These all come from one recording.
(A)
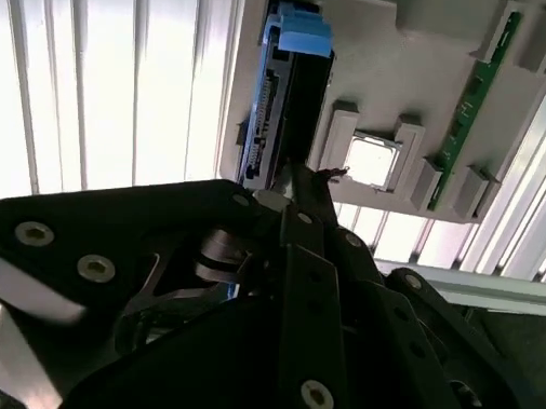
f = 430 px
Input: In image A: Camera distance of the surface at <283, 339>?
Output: 72 millimetres
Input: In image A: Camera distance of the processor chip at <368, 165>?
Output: 312 millimetres
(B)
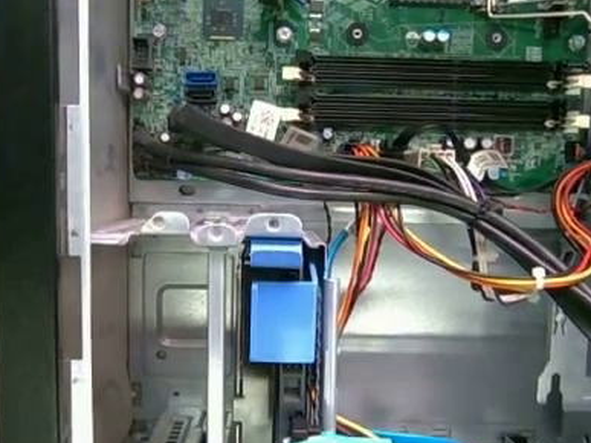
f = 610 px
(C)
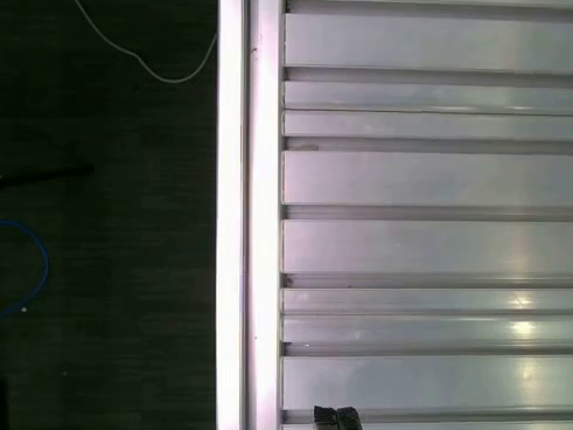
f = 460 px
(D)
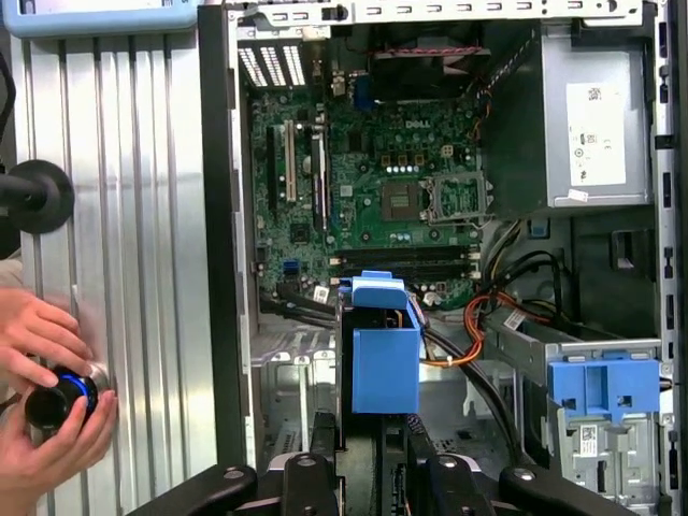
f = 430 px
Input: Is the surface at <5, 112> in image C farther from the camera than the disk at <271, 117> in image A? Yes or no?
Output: yes
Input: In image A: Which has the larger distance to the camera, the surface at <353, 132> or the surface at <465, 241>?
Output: the surface at <465, 241>
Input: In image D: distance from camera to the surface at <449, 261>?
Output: 464 millimetres
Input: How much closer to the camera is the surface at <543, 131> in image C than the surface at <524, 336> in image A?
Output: 1216 millimetres
